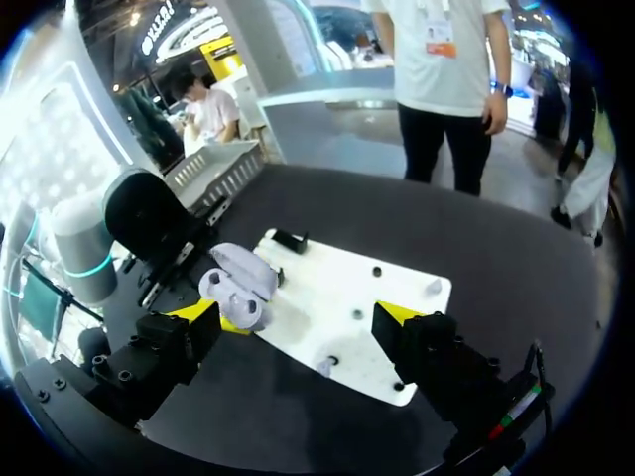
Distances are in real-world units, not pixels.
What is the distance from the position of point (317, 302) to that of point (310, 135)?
1.771 metres

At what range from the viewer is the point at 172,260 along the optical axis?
0.161 metres

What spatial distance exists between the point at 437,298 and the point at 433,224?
0.118 metres

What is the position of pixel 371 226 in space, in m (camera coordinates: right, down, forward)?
(0.099, -0.008, 0.308)

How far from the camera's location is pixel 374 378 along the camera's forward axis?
17.4 cm

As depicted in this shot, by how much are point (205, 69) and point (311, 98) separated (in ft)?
15.197

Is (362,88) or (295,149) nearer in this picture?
(362,88)

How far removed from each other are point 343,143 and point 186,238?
1.892 m

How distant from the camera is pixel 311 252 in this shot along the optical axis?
1.010 ft

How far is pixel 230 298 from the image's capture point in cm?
11.5

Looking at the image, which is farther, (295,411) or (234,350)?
(234,350)

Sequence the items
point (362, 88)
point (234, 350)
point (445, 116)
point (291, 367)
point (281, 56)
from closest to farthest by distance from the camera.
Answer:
point (291, 367)
point (234, 350)
point (445, 116)
point (362, 88)
point (281, 56)

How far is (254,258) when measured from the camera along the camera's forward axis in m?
0.117

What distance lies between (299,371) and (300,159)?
1.817 metres

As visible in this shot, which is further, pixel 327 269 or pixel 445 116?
pixel 445 116

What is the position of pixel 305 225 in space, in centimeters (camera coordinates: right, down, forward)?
(-0.2, -1.1, 35.2)

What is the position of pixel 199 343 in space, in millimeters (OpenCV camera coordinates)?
(-46, 48, 73)

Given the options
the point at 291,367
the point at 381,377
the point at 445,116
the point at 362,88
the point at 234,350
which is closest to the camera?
the point at 381,377

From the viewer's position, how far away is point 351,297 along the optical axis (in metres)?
0.244

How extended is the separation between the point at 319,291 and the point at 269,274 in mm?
164

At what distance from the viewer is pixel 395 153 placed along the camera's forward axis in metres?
1.491

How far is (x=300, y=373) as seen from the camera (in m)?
0.205

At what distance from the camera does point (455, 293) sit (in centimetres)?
20.1
